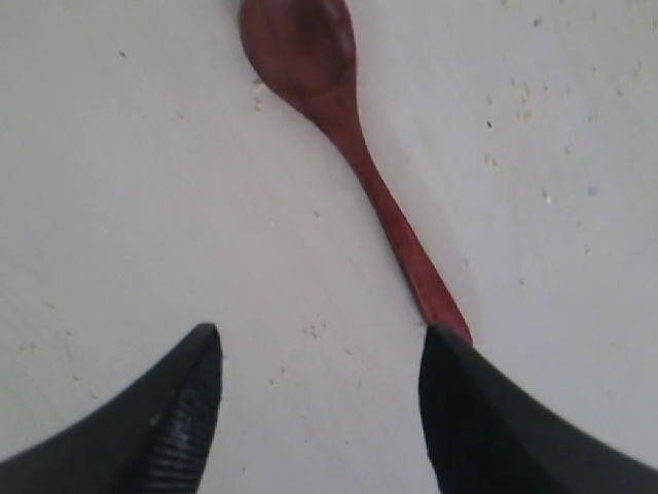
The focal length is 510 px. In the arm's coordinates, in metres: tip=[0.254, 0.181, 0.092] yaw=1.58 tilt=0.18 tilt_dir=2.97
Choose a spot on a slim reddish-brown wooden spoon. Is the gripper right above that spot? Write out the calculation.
Slim reddish-brown wooden spoon: pixel (298, 41)
Spot straight below the gripper: (314, 257)
Error right in the image ≈ -0.008 m
Error up in the image ≈ 0.087 m
Image right, in the arm's axes = (cos(yaw), sin(yaw)) = (cos(1.58), sin(1.58)) = (-0.009, 1.000)
Image up, in the arm's axes = (-sin(yaw), cos(yaw)) = (-1.000, -0.009)
Move = error right × image right + error up × image up = -0.008 × (-0.009, 1.000) + 0.087 × (-1.000, -0.009) = (-0.087, -0.009) m
Goal = tip + move = (0.254, 0.181) + (-0.087, -0.009) = (0.167, 0.172) m
Distance to move = √((-0.087)² + (-0.009)²) = 0.087 m
Lined up (within 0.02 m)? 0.087 ≥ 0.02, so no
